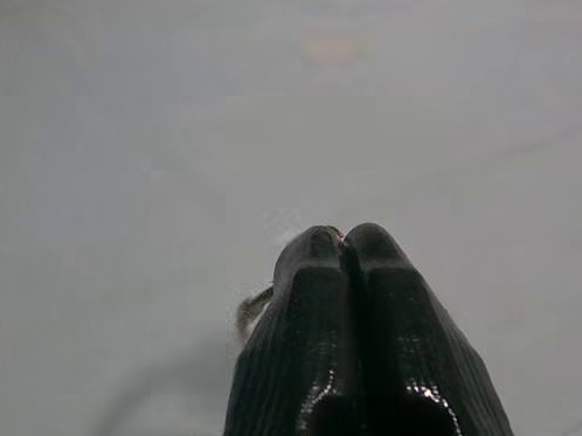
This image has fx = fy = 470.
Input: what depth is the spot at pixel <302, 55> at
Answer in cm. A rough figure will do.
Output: The spot at pixel <302, 55> sits about 34 cm away.
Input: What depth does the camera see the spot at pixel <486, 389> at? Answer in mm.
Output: Depth: 63 mm.
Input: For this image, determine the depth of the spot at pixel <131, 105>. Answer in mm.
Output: Its depth is about 267 mm.
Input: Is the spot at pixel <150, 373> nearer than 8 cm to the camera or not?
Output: No
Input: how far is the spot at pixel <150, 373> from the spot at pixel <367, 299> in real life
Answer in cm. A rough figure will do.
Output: That's roughly 9 cm.
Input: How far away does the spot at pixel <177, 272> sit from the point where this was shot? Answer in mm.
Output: The spot at pixel <177, 272> sits about 168 mm away.
